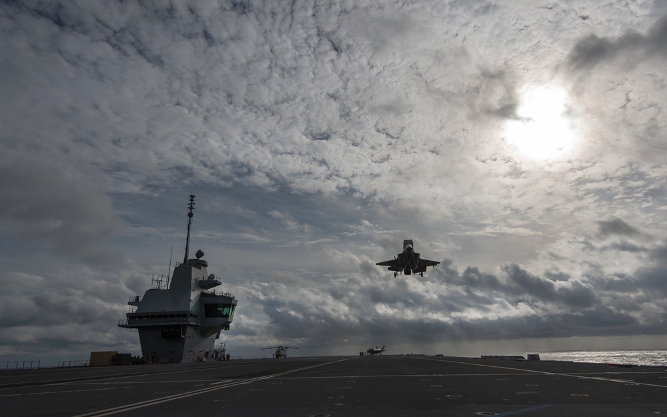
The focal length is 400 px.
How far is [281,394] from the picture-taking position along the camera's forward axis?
57.1 ft

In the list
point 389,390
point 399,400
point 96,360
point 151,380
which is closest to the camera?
point 399,400

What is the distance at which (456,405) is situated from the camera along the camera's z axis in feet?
41.4

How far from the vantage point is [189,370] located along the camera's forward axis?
144 feet

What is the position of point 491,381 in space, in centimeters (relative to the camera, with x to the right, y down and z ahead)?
(814, 891, 2081)

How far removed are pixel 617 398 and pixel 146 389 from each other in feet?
69.0

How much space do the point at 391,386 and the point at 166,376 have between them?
2192 cm

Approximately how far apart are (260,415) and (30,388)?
20.4m

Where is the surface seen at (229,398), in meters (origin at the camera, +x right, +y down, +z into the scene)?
(-4.22, 7.68, 16.36)

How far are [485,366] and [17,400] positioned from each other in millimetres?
35876

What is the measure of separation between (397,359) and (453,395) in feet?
214

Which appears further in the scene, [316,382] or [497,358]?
[497,358]

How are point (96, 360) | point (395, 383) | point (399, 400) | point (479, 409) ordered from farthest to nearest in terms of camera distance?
point (96, 360), point (395, 383), point (399, 400), point (479, 409)

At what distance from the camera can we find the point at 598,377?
2233cm

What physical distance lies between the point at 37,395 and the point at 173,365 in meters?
46.8

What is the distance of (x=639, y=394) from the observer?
14273 mm

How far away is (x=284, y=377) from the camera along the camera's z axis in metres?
28.5

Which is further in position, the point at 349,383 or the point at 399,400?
the point at 349,383

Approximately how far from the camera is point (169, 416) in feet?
39.2

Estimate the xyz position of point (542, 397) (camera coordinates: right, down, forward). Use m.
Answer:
(7.37, 6.65, 14.27)

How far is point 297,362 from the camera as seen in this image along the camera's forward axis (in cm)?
6775

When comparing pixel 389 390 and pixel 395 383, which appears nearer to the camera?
pixel 389 390

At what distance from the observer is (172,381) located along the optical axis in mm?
26625
